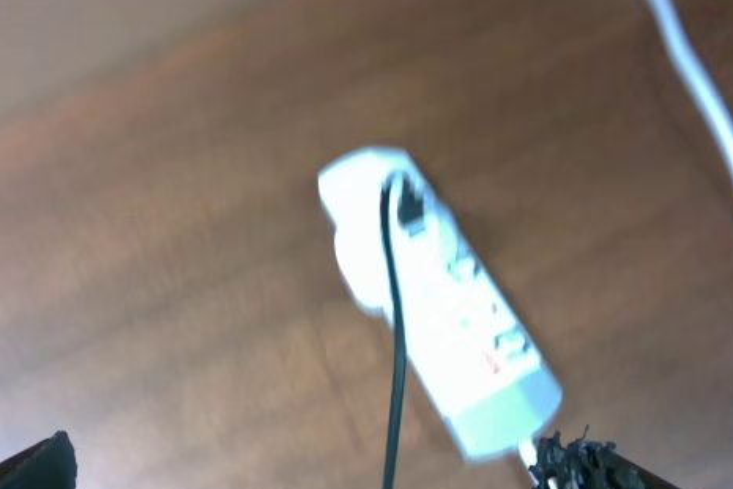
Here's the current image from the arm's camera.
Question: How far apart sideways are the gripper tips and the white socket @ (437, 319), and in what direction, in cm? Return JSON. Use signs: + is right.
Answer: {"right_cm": 6.7}

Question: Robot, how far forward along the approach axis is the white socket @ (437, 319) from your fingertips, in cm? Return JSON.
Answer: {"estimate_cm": 19.5}

